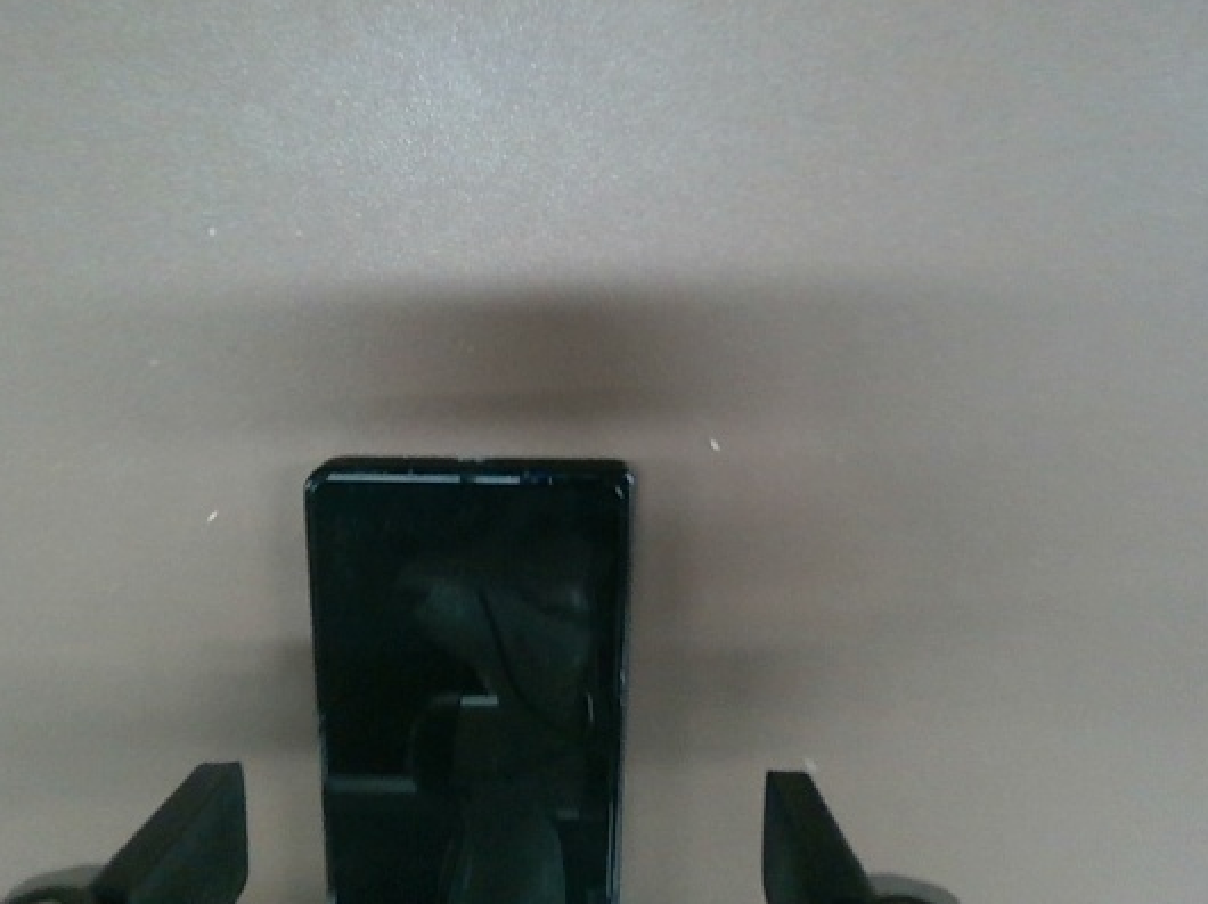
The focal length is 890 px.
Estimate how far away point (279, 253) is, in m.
0.183
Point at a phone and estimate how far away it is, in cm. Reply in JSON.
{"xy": [466, 574], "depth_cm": 18.6}
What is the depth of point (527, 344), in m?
0.190
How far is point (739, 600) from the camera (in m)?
0.207
